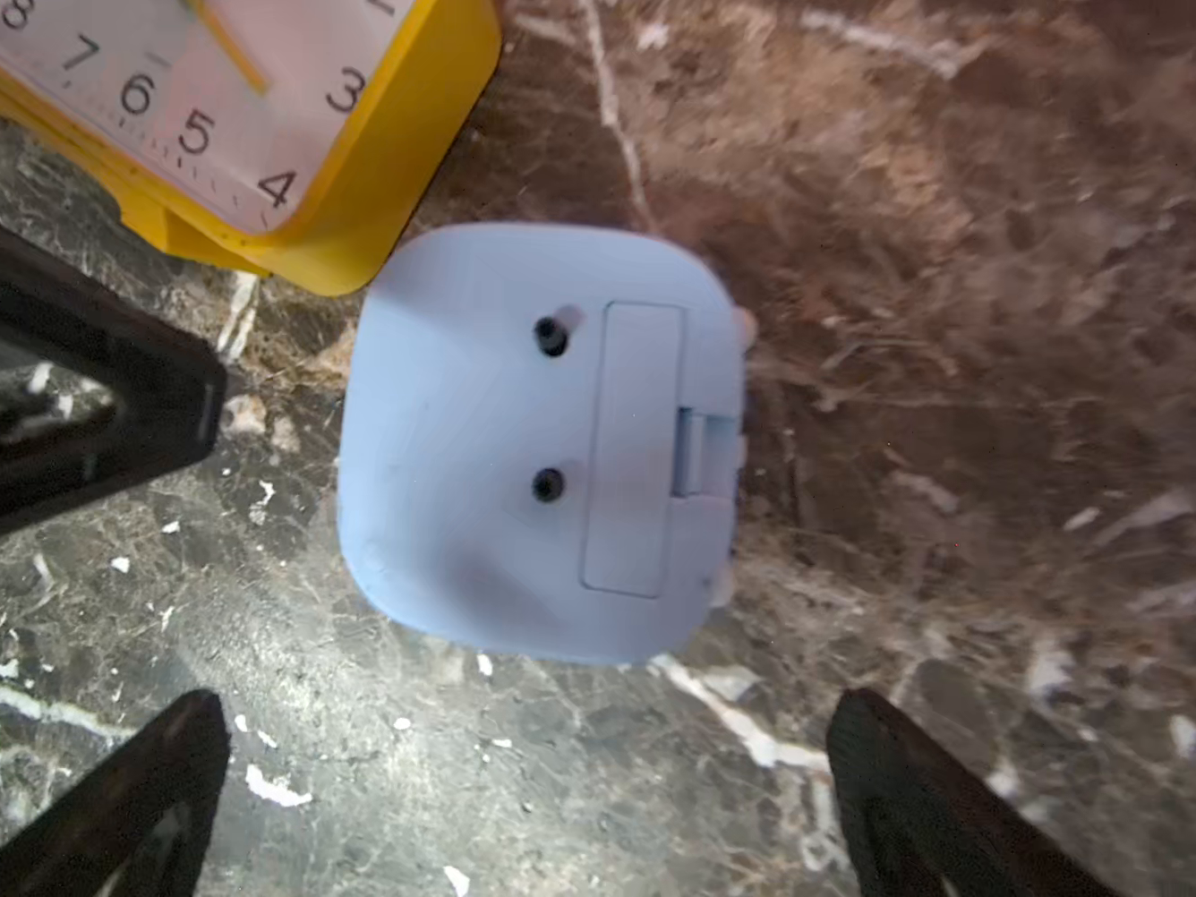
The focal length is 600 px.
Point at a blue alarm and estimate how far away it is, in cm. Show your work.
Location: (536, 445)
Edge pixels: (343, 416), (742, 463)
Span in the image = sqrt((742 - 343)^2 + (463 - 416)^2) = 402 px
Real span: about 8.6 cm
Depth = focal length * real span / span in the image = 600 * 8.6 / 402 = 12.8 cm
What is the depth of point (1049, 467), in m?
0.150
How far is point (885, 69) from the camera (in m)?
0.163
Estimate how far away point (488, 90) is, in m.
0.180
